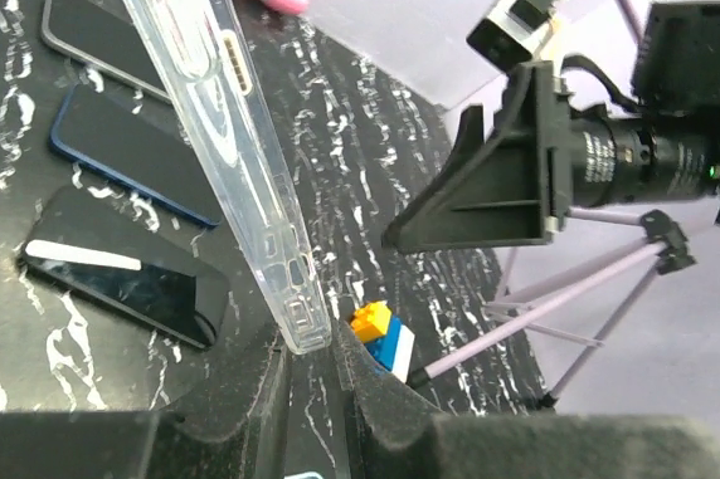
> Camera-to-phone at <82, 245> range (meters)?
about 0.336 m
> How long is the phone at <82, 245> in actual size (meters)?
about 0.149 m
